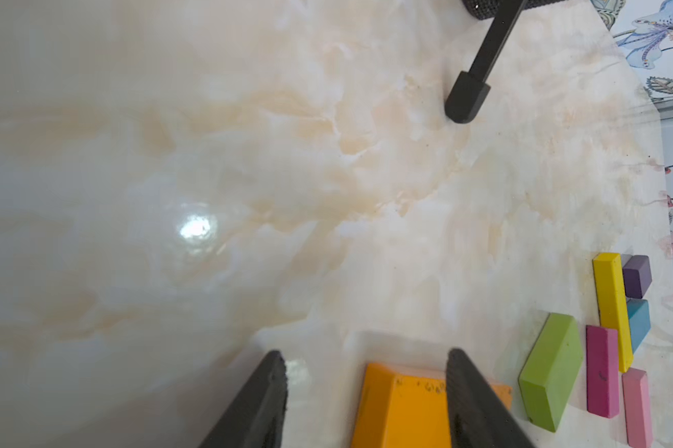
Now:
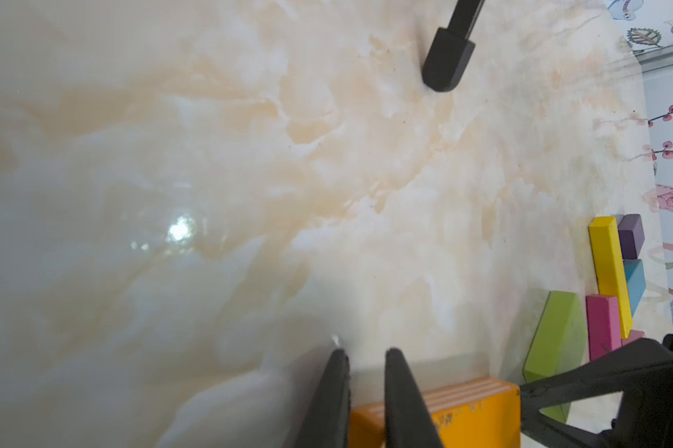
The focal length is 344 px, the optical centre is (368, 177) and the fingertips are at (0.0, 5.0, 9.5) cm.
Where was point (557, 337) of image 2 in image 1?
[553, 354]
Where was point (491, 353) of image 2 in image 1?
[489, 354]
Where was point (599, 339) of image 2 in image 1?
[597, 367]
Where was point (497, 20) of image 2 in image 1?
[513, 62]
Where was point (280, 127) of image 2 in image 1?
[334, 140]
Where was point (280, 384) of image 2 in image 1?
[319, 335]
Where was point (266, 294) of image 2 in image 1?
[315, 264]
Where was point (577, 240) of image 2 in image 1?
[580, 270]
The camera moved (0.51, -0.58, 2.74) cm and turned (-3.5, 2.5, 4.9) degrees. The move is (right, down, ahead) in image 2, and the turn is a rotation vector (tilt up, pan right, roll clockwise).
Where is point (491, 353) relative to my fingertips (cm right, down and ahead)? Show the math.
Match in image 1: (489, 354)
Lens distortion: small
Corrected for the turn = (489, 354) rotated by (3.5, -2.5, -4.9) degrees = (482, 316)
Disparity in y = 316 - 353 = -37 px
Pixels from centre = 316 - 177 = 139 px
Depth = (focal length · move down - pixels from centre · move ahead) / disparity = (344 · (-0.58) - 139 · 2.74) / (-37) = (-199.52 - 380.86) / (-37) = -580.38 / (-37) = 15.7 cm
Right of the camera ≈ 5.6 cm
Down from the camera ≈ 7.5 cm
From the fingertips = (right, down, depth) - fingertips = (5.6, 7.5, 15.7) - (0.0, 5.0, 9.5) = (5.6, 2.5, 6.2) cm
Between the fingers? no
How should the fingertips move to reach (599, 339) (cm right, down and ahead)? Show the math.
Match in image 1: (597, 367)
Lens distortion: small
Corrected for the turn = (597, 367) rotated by (3.5, -2.5, -4.9) degrees = (583, 317)
Disparity in y = 317 - 339 = -22 px
Pixels from centre = 317 - 177 = 140 px
Depth = (focal length · move down - pixels from centre · move ahead) / disparity = (344 · (-0.58) - 140 · 2.74) / (-22) = (-199.52 - 383.6) / (-22) = -583.12 / (-22) = 26.5 cm
Right of the camera ≈ 17.9 cm
Down from the camera ≈ 11.7 cm
From the fingertips = (right, down, depth) - fingertips = (17.9, 11.7, 26.5) - (0.0, 5.0, 9.5) = (17.9, 6.7, 17.0) cm
Between the fingers? no
